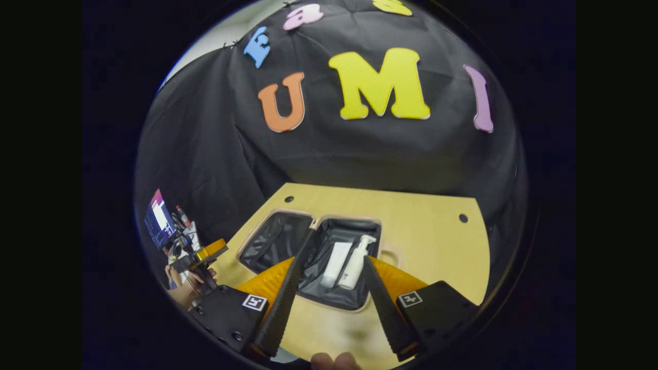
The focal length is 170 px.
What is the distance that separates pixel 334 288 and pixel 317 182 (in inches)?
25.34

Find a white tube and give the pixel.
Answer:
[334, 264]

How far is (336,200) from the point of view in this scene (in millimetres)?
747

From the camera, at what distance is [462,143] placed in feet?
1.40

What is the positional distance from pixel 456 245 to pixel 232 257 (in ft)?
2.74

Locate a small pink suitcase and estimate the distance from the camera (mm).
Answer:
(267,225), 642 mm

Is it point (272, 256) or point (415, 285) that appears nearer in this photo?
point (415, 285)

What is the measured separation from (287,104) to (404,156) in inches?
24.04

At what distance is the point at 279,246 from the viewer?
1.792 feet

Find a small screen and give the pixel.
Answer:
(158, 218)

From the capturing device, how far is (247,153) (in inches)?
36.20

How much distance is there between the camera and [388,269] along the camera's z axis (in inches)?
4.49

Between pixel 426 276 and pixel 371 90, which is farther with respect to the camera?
pixel 371 90

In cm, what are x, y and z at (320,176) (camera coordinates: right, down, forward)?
(-5.2, -7.4, 86.5)

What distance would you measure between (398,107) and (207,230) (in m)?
1.39

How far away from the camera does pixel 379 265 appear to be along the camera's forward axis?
12.4cm

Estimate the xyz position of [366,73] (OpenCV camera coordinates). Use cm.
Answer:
(13.5, -48.8, 44.9)

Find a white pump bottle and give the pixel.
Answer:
(355, 261)

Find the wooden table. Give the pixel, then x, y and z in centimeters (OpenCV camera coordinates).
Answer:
(436, 241), at (35.0, 20.0, 42.2)

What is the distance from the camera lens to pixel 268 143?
0.87 metres

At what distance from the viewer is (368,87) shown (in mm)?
484
